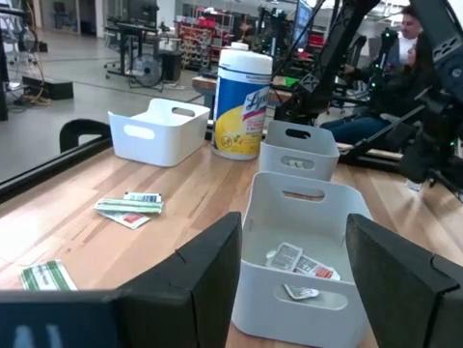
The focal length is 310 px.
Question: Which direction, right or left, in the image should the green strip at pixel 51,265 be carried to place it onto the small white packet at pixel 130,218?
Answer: Right

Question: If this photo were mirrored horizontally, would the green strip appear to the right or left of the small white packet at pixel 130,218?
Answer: Right

